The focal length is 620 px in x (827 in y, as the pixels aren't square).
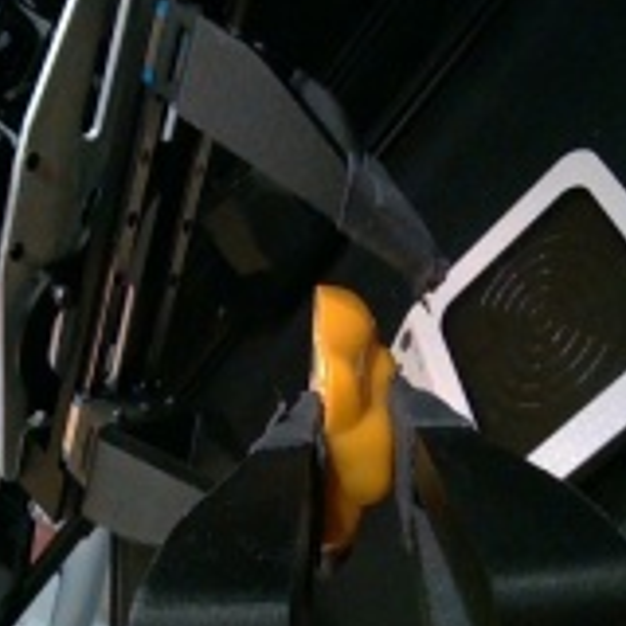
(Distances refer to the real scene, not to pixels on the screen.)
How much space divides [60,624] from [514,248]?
137.8cm

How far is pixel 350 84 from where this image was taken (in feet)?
2.329

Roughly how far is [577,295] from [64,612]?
140.2 centimetres

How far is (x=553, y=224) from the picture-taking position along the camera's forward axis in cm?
37.9

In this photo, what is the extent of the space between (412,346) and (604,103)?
191 millimetres

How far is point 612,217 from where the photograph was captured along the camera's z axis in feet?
1.144

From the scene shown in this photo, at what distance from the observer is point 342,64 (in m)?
0.713

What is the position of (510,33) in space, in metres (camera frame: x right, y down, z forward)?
(0.181, -0.192, 0.564)

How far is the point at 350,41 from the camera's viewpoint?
2.357ft

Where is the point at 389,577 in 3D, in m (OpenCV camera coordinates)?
(0.047, 0.122, 0.374)

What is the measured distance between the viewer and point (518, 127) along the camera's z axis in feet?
1.608

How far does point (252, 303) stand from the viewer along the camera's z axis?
0.627 meters

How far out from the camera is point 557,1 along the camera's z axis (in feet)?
1.750

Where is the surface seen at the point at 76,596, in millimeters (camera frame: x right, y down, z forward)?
(-553, 497, 1419)

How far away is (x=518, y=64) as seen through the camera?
531mm

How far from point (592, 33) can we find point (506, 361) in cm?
24.5

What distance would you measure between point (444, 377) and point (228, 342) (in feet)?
1.053
